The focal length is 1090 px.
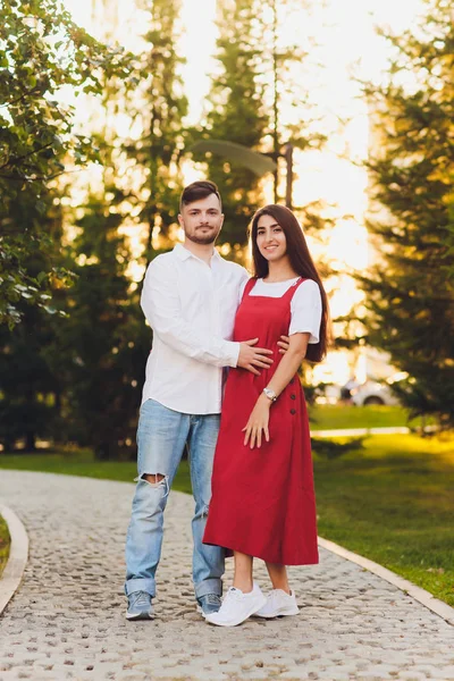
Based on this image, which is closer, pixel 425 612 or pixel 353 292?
pixel 425 612

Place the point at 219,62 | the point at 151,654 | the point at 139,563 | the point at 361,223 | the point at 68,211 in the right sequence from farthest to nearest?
the point at 68,211
the point at 219,62
the point at 361,223
the point at 139,563
the point at 151,654

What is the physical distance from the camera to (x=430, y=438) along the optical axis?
17922 mm

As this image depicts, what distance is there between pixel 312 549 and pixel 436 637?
758mm

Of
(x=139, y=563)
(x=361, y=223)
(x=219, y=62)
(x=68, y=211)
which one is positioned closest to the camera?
(x=139, y=563)

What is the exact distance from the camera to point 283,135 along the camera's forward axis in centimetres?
2064

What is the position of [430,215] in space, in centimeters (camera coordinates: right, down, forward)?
(269, -165, 1441)

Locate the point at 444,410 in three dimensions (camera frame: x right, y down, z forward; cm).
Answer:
(318, 102, 1598)

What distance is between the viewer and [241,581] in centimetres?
557

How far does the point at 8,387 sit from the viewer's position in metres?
28.7

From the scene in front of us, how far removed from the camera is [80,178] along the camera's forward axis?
27672 mm

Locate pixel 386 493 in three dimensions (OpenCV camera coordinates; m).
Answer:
(2.08, 1.99, 14.25)

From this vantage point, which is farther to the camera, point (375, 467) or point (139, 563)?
point (375, 467)

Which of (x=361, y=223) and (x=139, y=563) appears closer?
(x=139, y=563)

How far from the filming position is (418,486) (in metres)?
15.1

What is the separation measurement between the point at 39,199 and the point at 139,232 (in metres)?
17.4

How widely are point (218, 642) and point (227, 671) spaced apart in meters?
0.56

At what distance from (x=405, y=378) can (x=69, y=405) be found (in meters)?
10.9

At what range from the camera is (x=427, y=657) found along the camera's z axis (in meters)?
4.79

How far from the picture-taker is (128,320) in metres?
24.4

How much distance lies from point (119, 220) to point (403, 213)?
33.8 ft

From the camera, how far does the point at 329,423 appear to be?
115 ft

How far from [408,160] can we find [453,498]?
5115mm
